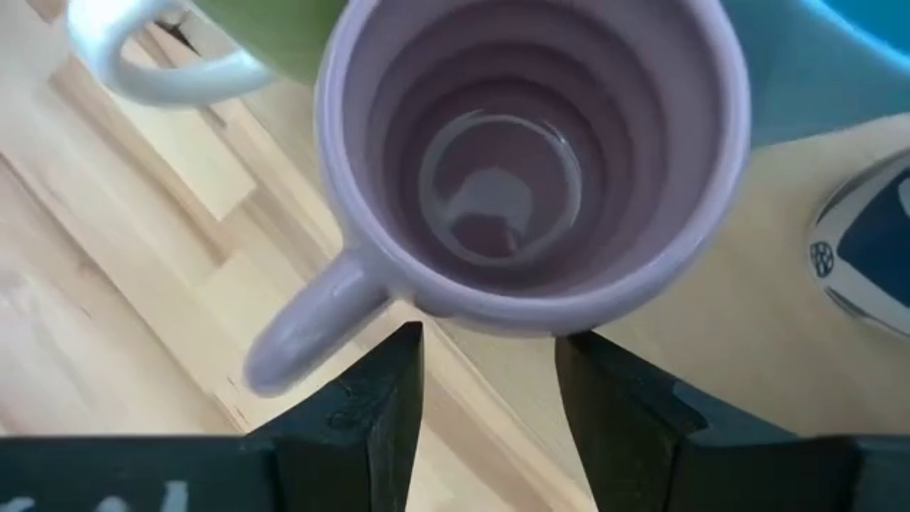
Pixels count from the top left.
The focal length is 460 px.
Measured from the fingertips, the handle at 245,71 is 12 centimeters away.
